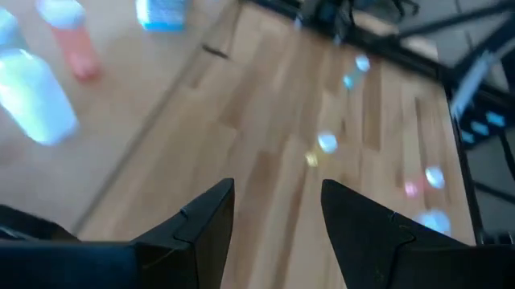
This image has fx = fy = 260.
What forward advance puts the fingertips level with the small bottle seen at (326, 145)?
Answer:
About 26.6 centimeters.
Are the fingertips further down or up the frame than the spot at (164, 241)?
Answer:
Up.
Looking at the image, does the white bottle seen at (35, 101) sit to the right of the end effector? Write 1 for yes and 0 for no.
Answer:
0
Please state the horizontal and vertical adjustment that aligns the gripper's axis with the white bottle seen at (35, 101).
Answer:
Left: 15.2 centimeters and up: 2.7 centimeters.
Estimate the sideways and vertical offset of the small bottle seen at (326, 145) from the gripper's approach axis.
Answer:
Right: 8.8 centimeters and down: 7.4 centimeters.
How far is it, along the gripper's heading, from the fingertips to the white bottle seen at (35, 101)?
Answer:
About 6.5 centimeters.
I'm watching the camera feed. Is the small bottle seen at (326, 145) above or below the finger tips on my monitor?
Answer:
Above.
